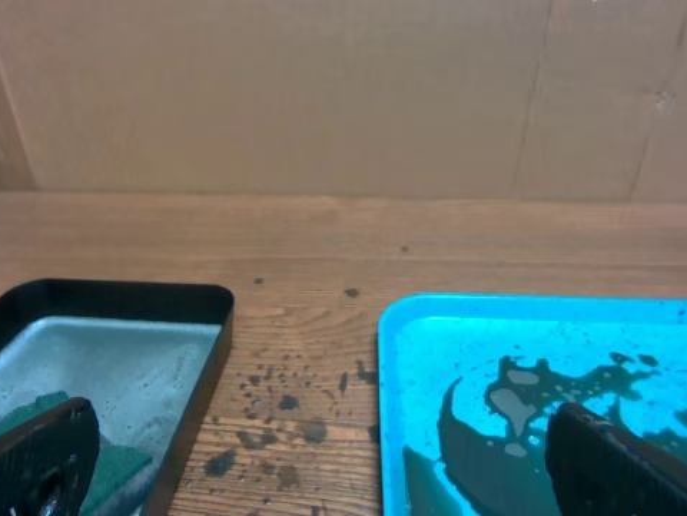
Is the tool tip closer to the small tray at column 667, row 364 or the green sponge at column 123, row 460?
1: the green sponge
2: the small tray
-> 1: the green sponge
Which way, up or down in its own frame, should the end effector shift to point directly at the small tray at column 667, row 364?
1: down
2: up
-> 1: down
